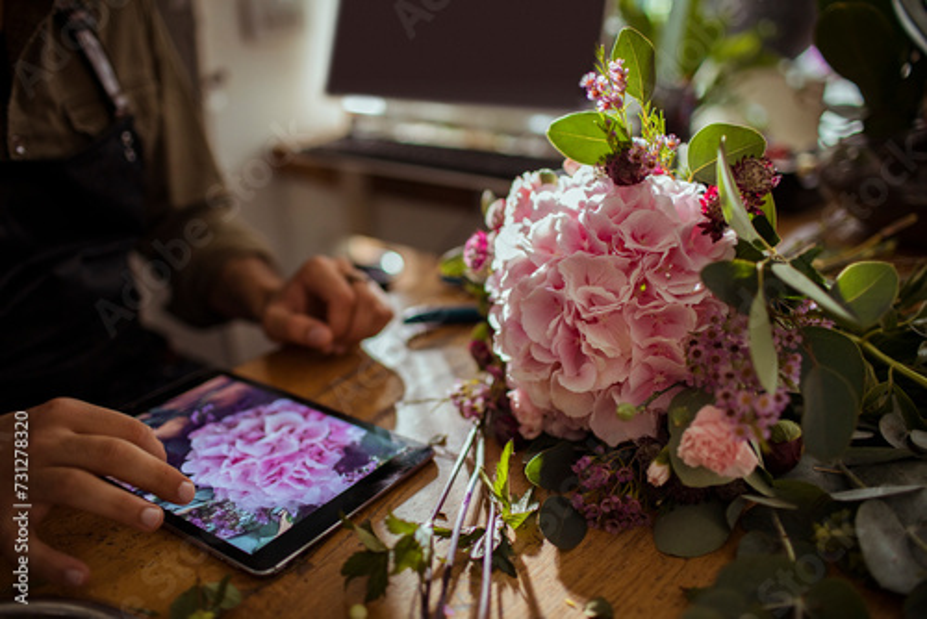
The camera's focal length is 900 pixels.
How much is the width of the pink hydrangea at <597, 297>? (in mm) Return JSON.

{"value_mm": 145}

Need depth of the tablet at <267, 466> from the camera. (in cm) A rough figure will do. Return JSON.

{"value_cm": 60}

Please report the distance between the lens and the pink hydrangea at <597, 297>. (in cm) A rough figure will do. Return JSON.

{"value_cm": 53}

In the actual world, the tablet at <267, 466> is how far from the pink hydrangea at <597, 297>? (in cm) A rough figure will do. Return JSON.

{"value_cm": 25}

